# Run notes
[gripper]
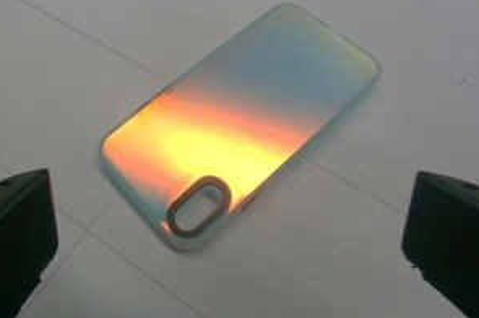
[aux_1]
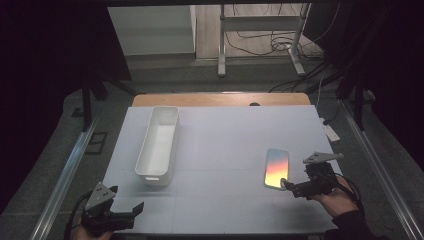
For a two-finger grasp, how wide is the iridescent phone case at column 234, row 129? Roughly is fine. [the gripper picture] approx. 8 cm
